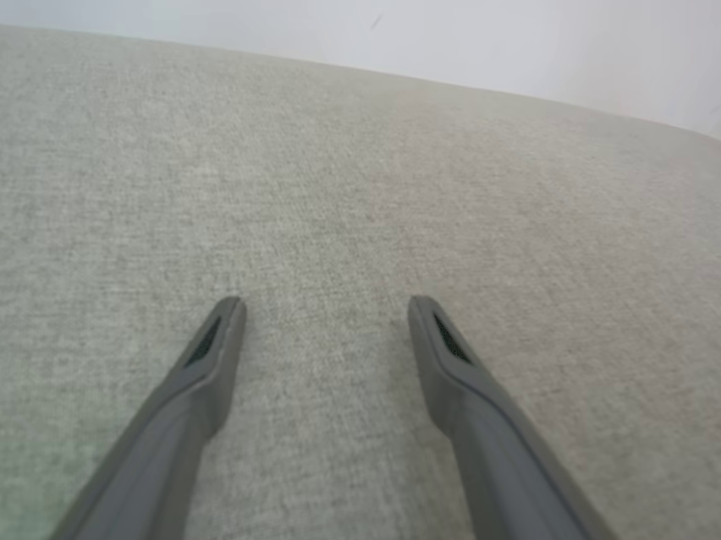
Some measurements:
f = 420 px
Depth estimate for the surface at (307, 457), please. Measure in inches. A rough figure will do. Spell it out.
Three inches
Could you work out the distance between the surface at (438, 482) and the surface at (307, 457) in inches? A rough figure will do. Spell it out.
One inch
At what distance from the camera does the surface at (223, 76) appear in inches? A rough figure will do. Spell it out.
Seven inches
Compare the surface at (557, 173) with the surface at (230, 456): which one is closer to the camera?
The surface at (230, 456)
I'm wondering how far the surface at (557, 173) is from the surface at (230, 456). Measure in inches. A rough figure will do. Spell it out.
Seven inches
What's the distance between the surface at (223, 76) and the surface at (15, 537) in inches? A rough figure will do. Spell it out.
Seven inches
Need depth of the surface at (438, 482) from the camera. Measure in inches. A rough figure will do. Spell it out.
Three inches
